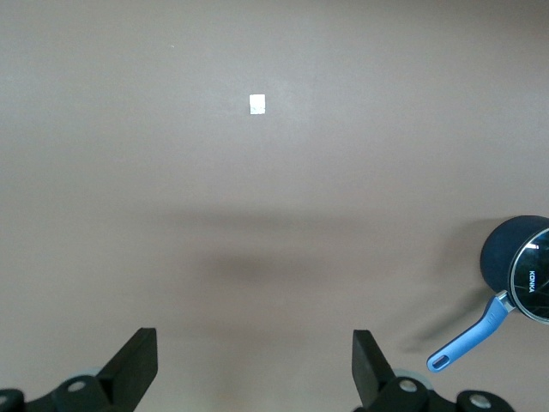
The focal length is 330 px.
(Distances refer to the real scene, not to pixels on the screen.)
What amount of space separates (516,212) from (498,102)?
19.5 centimetres

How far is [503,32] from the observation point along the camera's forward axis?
527 millimetres

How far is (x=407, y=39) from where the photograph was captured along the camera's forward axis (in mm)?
527

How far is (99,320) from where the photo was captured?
2.006 feet

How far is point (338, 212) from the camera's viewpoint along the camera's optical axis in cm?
57.8

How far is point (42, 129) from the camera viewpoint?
1.786ft

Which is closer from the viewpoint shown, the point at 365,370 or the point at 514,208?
the point at 365,370

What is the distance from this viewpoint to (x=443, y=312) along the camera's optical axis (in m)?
0.619

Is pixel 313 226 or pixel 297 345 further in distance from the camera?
pixel 297 345

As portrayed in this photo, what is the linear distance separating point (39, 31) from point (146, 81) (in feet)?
0.580

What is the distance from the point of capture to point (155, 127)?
1.793ft

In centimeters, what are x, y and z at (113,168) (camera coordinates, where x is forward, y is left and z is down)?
(55.8, 27.6, -6.9)

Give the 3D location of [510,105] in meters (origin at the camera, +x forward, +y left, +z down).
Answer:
(0.549, -0.389, -0.174)

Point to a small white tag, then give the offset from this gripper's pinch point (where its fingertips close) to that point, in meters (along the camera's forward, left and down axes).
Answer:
(256, 103), offset (0.377, 0.024, -0.235)

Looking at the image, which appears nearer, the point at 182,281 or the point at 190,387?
the point at 182,281

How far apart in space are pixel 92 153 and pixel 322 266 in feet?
1.440

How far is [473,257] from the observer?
0.599m

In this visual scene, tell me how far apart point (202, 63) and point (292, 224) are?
30.1cm
